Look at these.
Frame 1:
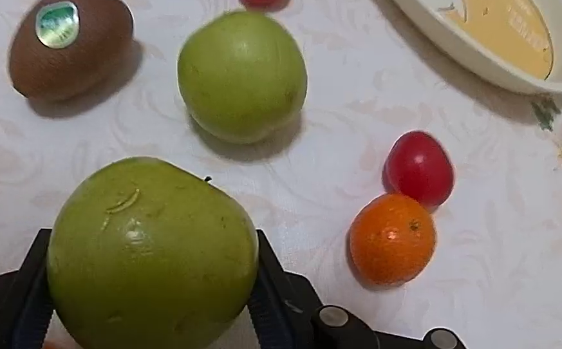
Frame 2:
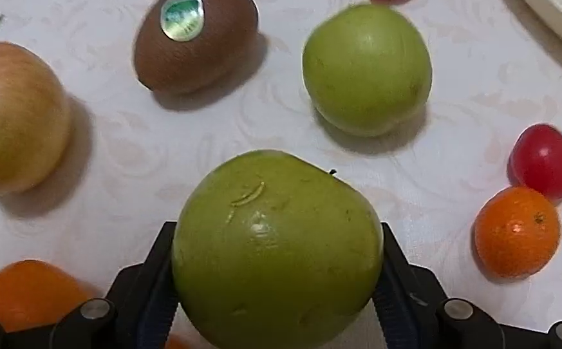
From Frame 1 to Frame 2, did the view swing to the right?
No

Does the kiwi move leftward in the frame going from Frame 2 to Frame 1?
Yes

